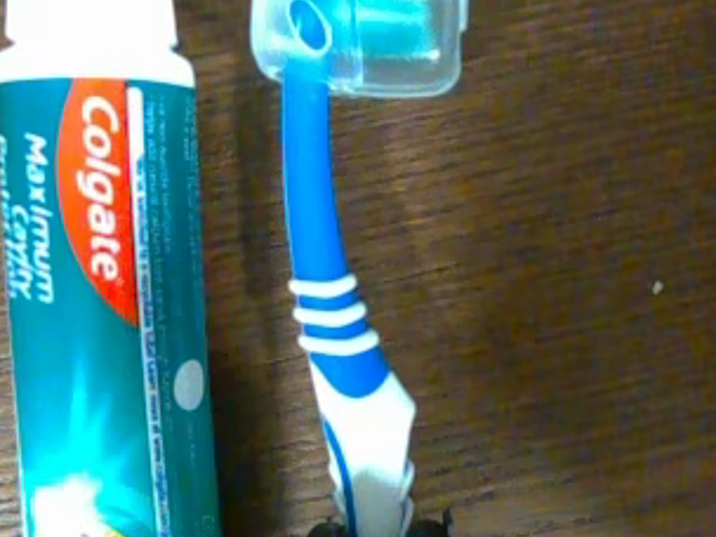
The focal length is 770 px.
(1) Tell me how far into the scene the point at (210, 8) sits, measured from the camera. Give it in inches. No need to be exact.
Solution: about 4 inches
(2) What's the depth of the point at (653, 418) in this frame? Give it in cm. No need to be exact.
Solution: about 10 centimetres
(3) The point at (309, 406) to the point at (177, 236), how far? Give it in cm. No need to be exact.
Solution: about 3 centimetres
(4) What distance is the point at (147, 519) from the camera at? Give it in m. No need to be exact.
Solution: about 0.08 metres
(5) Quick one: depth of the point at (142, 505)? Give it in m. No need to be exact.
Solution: about 0.08 metres
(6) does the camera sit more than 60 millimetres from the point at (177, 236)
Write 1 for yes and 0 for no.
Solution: 1
